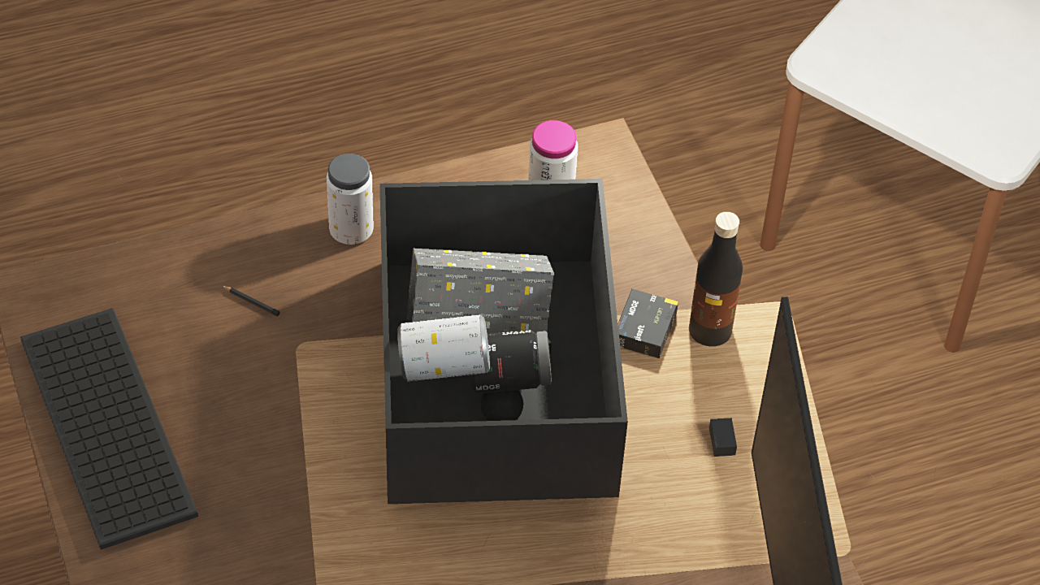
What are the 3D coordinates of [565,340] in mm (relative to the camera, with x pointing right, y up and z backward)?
(61, -65, -3148)

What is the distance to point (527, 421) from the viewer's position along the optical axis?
112.54 inches

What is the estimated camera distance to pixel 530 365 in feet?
9.743

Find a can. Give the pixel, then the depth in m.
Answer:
[444,348], 2.903 m

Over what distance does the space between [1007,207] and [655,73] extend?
0.714 m

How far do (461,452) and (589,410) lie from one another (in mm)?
249

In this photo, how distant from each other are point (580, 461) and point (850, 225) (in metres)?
1.424

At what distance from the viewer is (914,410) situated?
12.969ft

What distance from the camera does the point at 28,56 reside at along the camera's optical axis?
4405 millimetres

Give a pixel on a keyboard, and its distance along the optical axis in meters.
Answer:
(108,428), 3.021 meters

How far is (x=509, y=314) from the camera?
3035 mm

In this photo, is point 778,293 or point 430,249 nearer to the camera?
point 430,249

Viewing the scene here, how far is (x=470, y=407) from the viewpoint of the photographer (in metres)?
3.073

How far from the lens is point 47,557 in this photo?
3718 millimetres

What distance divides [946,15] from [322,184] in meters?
1.163

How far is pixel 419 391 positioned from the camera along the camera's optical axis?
3.087 m

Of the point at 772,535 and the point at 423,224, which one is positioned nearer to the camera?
the point at 772,535

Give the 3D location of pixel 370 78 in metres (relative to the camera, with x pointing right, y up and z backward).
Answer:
(-0.285, 0.408, -4.397)

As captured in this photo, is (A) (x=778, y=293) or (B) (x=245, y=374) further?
(A) (x=778, y=293)
